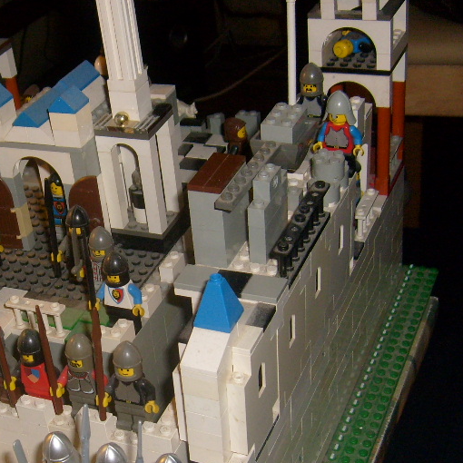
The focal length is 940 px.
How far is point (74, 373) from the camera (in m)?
0.428
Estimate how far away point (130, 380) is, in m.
0.418
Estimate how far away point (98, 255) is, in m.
0.472
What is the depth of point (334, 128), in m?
0.484
